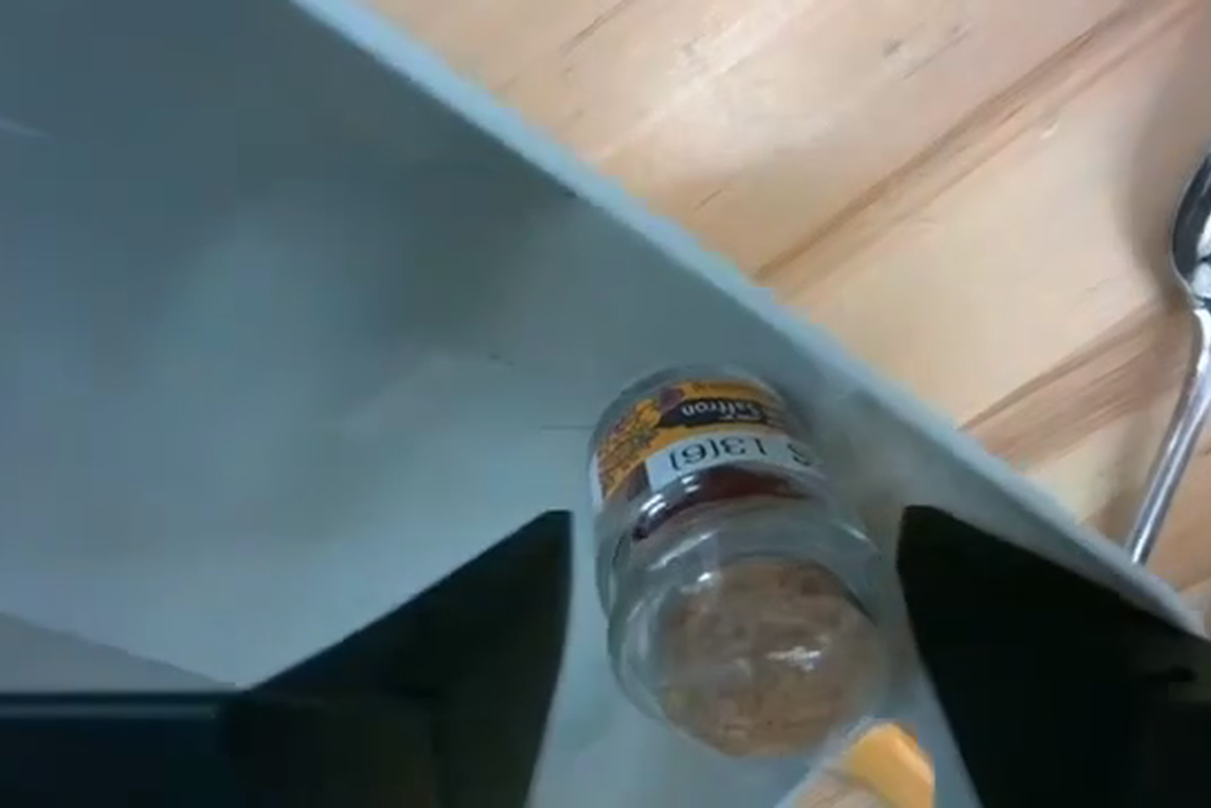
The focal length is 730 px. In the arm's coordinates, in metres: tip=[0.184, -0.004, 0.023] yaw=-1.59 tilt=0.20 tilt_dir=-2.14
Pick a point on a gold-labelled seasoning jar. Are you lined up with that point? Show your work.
Gold-labelled seasoning jar: pixel (743, 575)
Where the gripper would land: (739, 537)
Offset right in the image ≈ -0.005 m
Offset up in the image ≈ 0.009 m, after correcting for the viewing angle (in raw pixels, the point is below the landing spot)
Image right, in the arm's axes = (cos(yaw), sin(yaw)) = (cos(-1.59), sin(-1.59)) = (-0.019, -1.000)
Image up, in the arm's axes = (-sin(yaw), cos(yaw)) = (1.000, -0.019)
Move = offset right * image right + offset up * image up = -0.005 * (-0.019, -1.000) + 0.009 * (1.000, -0.019) = (0.009, 0.005) m
New position = tip + move = (0.184, -0.004) + (0.009, 0.005) = (0.193, 0.001) m
Length of the move = sqrt(0.009^2 + 0.005^2) = 0.010 m
Lined up (within 0.02 m)? 0.010 < 0.02, so yes
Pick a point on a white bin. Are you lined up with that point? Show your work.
White bin: pixel (315, 301)
Where the gripper would land: (739, 537)
Offset right in the image ≈ -0.065 m
Offset up in the image ≈ 0.029 m
Image right, in the arm's axes = (cos(yaw), sin(yaw)) = (cos(-1.59), sin(-1.59)) = (-0.019, -1.000)
Image up, in the arm's axes = (-sin(yaw), cos(yaw)) = (1.000, -0.019)
Move = offset right * image right + offset up * image up = -0.065 * (-0.019, -1.000) + 0.029 * (1.000, -0.019) = (0.030, 0.064) m
New position = tip + move = (0.184, -0.004) + (0.030, 0.064) = (0.214, 0.060) m
Length of the move = sqrt(0.030^2 + 0.064^2) = 0.071 m
Lined up (within 0.02 m)? 0.071 >= 0.02, so no
